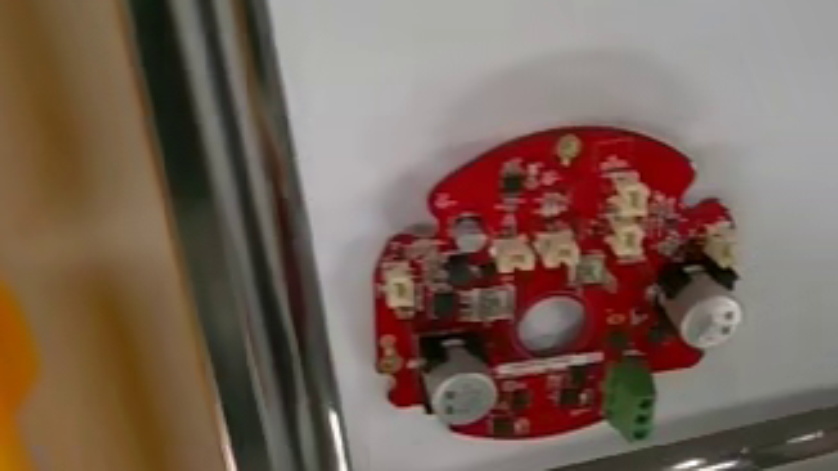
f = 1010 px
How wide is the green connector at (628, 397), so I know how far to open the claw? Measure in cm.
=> 1.3 centimetres
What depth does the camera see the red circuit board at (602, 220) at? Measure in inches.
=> 9.4 inches
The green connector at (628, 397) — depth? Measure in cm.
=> 25.7 centimetres
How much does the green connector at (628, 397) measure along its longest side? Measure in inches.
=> 0.9 inches
